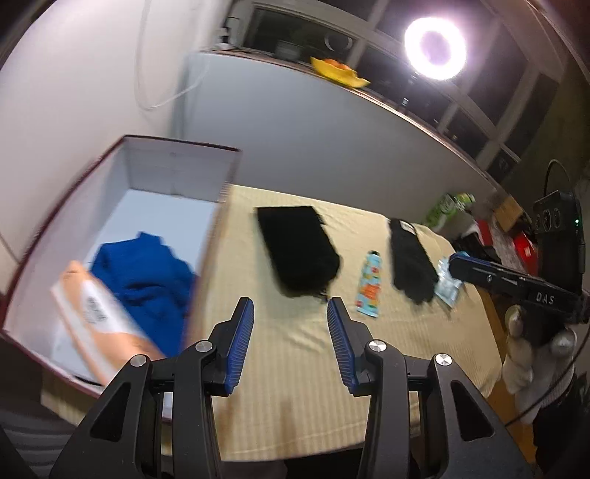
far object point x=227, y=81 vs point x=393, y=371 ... Point x=227, y=81
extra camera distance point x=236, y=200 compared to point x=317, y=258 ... 0.075 meters
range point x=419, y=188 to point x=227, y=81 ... 0.849 meters
